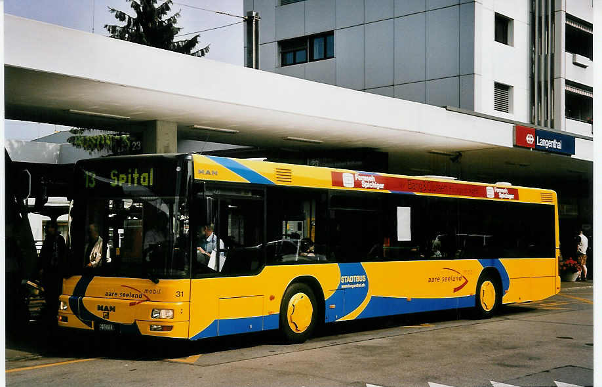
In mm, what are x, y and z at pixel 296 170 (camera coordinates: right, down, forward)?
(-68, -360, 11625)

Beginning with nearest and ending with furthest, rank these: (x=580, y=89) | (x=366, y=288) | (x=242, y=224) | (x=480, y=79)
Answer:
(x=242, y=224) → (x=366, y=288) → (x=480, y=79) → (x=580, y=89)

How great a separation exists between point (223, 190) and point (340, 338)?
11.3 ft

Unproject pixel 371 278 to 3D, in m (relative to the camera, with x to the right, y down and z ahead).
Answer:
(1.21, 1.46, 12.58)

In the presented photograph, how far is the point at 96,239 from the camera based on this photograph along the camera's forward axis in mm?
10305

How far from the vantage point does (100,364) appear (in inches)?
368

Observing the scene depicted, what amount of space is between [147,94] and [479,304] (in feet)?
25.8

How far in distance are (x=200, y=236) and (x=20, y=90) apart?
580 cm

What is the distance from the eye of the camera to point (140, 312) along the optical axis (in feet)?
31.4

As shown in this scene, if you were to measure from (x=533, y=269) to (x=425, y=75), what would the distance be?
505 inches

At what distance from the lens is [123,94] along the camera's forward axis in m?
13.7

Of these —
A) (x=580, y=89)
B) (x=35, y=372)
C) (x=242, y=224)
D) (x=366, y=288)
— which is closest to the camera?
(x=35, y=372)

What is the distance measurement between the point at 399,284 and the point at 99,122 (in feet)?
27.5

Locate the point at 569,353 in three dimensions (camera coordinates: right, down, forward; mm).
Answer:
(3824, 2274, 10398)

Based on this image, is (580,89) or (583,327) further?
(580,89)

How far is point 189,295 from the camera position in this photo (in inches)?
376

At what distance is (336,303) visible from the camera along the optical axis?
38.9ft

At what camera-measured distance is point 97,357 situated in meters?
9.95

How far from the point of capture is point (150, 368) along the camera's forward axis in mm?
9047

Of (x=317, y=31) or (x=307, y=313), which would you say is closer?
(x=307, y=313)

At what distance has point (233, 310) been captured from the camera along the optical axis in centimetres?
1019

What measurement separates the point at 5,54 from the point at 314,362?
6541mm
